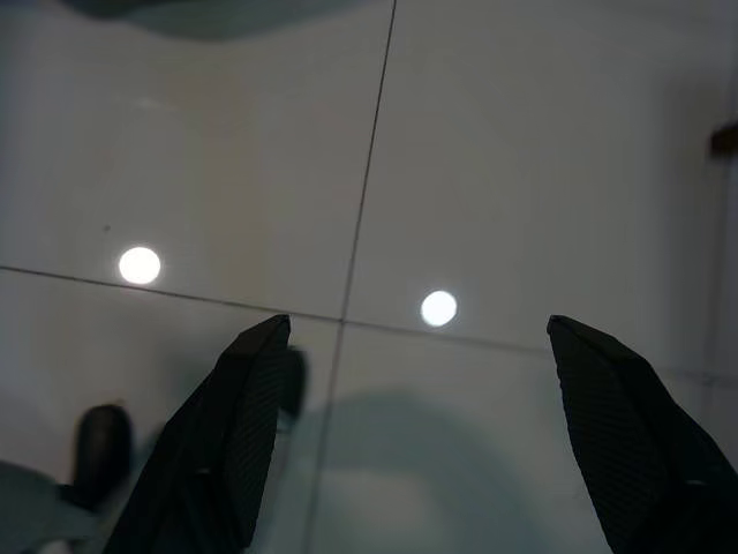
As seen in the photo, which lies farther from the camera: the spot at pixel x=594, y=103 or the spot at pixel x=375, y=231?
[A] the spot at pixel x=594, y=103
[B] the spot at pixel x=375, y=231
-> A
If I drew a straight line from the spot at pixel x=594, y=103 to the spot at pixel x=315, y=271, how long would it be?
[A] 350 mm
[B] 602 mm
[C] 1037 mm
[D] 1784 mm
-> B
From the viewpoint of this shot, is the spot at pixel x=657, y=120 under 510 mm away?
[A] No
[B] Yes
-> A
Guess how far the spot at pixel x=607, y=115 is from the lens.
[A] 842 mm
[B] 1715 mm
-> A
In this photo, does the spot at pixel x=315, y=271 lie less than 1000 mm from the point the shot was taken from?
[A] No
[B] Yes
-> B
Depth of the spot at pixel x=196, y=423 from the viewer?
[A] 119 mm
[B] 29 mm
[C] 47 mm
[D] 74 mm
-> D
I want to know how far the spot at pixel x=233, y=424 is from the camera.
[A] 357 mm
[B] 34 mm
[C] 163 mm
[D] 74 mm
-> D
